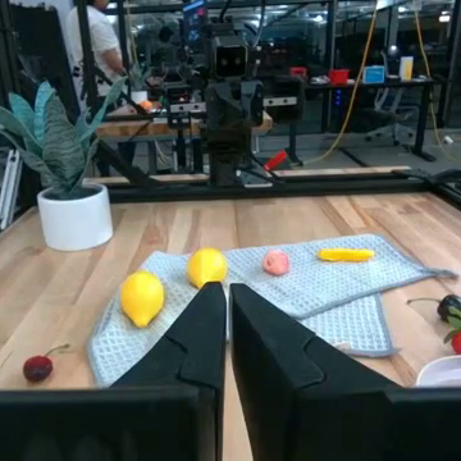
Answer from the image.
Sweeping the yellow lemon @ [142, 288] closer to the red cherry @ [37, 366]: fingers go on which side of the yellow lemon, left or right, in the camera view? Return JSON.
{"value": "right"}
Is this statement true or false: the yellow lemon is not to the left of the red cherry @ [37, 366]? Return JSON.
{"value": "true"}
